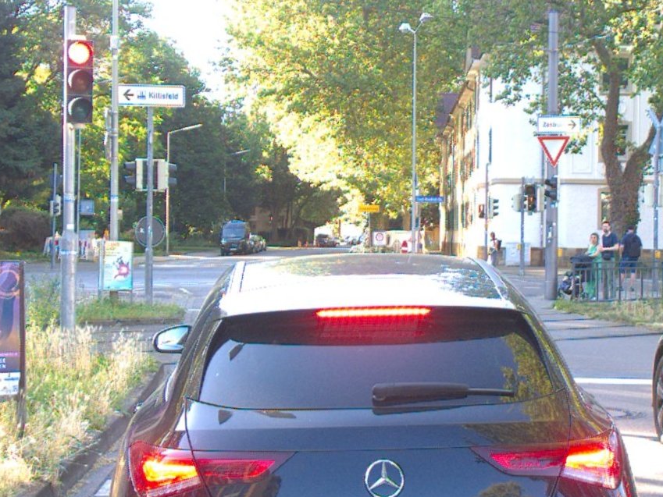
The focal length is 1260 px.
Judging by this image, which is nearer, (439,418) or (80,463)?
(439,418)

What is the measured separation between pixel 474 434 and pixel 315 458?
1.53ft

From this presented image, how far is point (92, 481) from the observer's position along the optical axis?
823cm

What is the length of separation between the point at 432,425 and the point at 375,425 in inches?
7.1

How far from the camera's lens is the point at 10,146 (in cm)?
6109

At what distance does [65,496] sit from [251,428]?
422cm

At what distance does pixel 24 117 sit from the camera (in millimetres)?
61456

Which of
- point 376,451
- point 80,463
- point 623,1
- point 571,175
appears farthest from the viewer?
point 571,175

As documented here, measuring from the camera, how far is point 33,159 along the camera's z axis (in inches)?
2345

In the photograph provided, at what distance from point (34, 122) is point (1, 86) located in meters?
2.50

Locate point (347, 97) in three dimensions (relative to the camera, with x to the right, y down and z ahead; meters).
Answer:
(0.81, -7.40, 64.91)

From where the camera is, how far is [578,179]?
58.1m

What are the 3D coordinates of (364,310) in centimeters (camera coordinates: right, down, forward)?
(11, 19, 409)

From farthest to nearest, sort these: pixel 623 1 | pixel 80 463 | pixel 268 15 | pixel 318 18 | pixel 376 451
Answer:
pixel 268 15 > pixel 318 18 > pixel 623 1 > pixel 80 463 > pixel 376 451

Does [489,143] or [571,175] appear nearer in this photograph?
[571,175]

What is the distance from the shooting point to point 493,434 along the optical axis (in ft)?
12.0

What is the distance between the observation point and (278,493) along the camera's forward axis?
359 cm

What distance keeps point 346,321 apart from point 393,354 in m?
0.26

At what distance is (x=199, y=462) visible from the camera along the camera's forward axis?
3728mm

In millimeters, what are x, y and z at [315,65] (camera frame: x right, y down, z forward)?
(-790, -8930, 64274)

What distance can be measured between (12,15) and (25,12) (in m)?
0.80

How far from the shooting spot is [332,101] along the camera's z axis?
64285 millimetres

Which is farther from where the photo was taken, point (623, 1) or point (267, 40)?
point (267, 40)
